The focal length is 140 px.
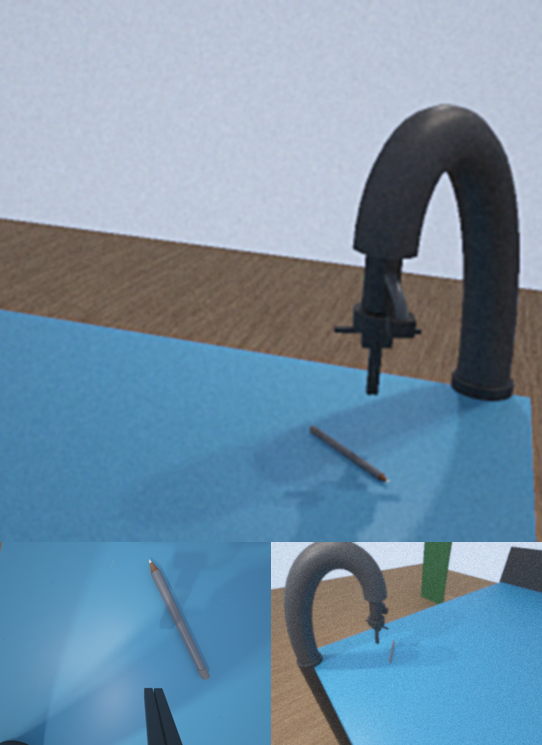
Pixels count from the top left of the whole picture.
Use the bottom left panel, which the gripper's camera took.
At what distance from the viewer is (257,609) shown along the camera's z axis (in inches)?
5.87

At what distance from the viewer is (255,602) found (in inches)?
5.81

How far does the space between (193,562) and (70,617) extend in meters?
0.149

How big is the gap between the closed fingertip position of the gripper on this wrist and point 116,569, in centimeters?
13.0

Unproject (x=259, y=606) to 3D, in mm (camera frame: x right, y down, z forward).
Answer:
(135, -40, 148)

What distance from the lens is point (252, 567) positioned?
0.460 ft

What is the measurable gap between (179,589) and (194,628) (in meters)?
0.047

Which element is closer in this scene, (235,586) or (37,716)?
(235,586)

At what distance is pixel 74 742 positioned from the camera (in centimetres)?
20.2

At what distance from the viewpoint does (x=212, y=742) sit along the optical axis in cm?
19.1

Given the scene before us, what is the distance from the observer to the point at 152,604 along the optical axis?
0.153m

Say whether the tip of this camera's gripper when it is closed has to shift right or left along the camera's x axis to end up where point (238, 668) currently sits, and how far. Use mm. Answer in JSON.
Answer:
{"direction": "right", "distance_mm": 111}

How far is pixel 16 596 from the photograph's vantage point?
158 millimetres

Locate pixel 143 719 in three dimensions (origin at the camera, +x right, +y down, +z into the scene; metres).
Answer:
(0.011, 0.105, 0.187)

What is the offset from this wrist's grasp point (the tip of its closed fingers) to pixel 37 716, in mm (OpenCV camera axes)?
(-154, 64, 85)

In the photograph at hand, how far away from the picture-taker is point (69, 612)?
15.9 centimetres

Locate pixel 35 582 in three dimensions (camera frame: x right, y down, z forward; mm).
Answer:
(-113, -68, 154)

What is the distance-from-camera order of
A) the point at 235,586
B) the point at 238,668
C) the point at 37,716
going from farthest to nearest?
1. the point at 37,716
2. the point at 238,668
3. the point at 235,586

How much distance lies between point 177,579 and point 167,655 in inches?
3.41

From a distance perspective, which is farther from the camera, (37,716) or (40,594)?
(37,716)

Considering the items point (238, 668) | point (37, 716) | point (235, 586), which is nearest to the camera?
point (235, 586)

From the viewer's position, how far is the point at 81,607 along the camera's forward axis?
0.516ft

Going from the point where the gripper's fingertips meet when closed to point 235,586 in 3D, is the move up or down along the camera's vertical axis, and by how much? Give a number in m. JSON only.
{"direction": "up", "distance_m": 0.101}

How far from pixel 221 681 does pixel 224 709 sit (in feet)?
0.136

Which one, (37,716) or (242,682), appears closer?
(242,682)

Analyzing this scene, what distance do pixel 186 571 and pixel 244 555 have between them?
0.192 feet

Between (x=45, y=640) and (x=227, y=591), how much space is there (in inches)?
8.58
